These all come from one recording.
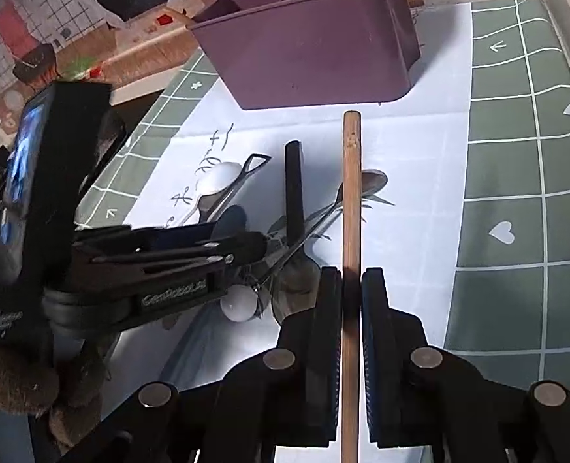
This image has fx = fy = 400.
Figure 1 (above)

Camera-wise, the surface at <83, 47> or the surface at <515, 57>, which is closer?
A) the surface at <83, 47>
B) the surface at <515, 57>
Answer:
B)
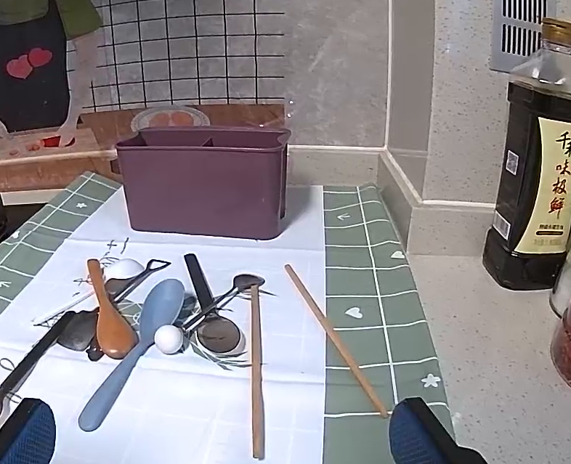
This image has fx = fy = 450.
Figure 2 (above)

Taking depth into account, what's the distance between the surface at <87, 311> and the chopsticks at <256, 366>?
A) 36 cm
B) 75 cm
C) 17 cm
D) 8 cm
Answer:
C)
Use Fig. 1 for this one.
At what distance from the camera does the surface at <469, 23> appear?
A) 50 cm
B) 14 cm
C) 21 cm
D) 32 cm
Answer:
D)
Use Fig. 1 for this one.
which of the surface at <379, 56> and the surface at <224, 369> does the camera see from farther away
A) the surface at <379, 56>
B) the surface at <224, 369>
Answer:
A)
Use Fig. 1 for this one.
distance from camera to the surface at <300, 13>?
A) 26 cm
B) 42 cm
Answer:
A)
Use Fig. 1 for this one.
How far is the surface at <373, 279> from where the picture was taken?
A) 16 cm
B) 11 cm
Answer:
B)
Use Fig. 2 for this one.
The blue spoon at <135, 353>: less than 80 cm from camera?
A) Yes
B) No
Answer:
A)
